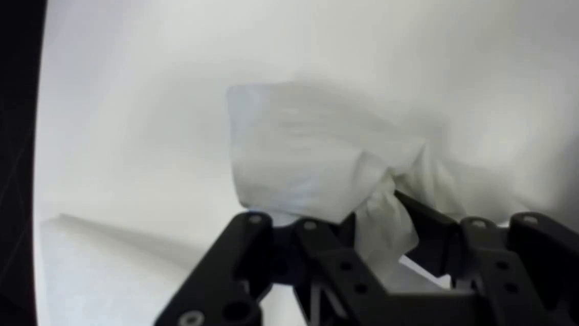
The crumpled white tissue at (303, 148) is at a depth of 142 millimetres.
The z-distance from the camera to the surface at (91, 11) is 163 millimetres.
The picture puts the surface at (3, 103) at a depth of 1018 millimetres.
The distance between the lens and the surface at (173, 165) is 183 millimetres.
